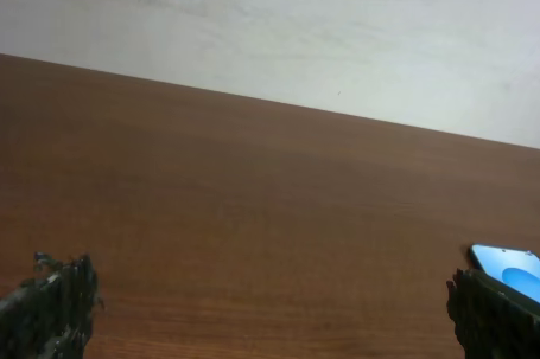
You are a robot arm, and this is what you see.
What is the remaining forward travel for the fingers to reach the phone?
21.9 cm
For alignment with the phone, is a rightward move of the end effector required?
Yes
